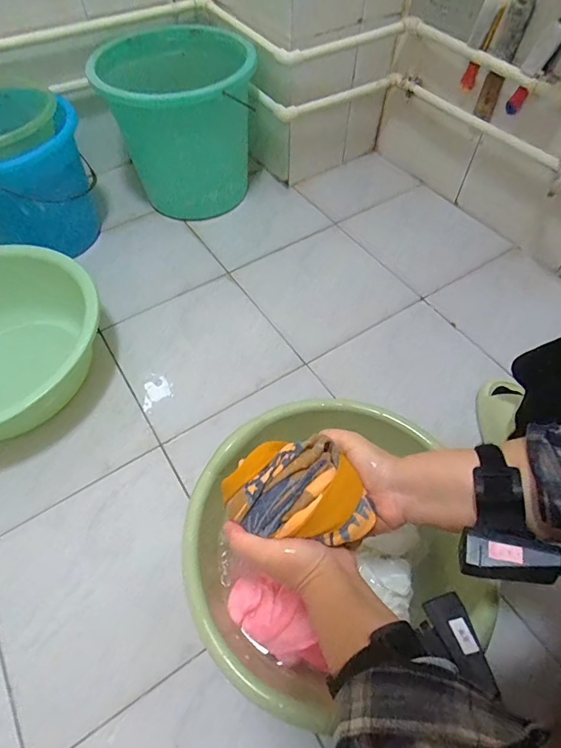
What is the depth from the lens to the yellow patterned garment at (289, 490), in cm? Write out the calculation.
Opposite edges: (222, 498), (369, 499)
Physical span across the line of sight: about 13.5 cm
Span in the image = sqrt((369 - 222)^2 + (499 - 498)^2) = 147 px
Focal length: about 420 px
Depth = focal length * physical span / span in the image = 420 * 13.5 / 147 = 38.6 cm
